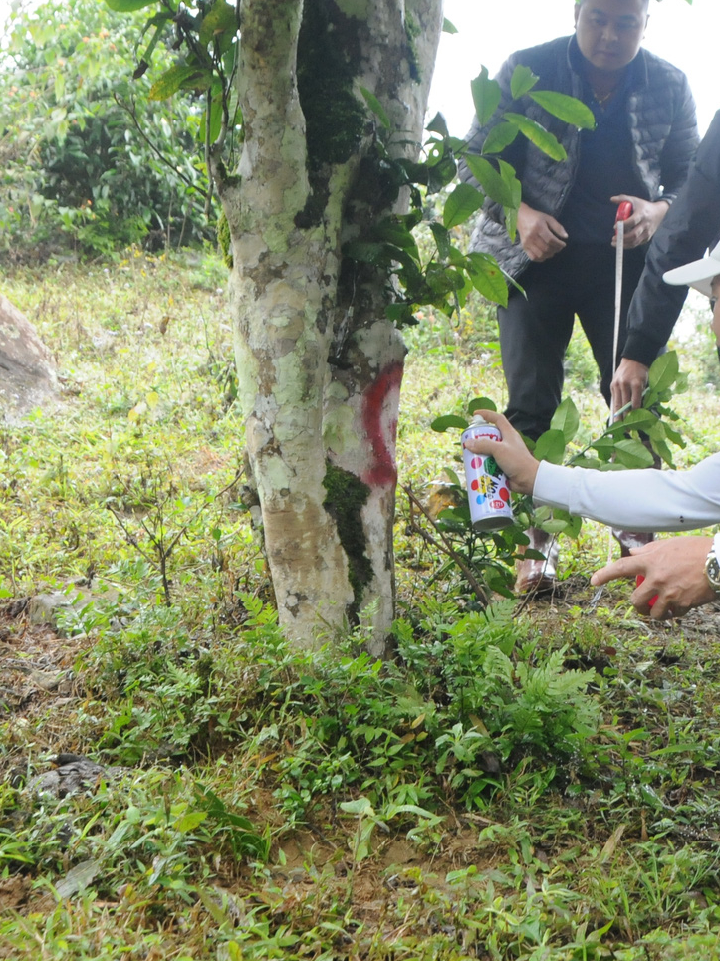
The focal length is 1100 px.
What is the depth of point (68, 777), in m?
2.043
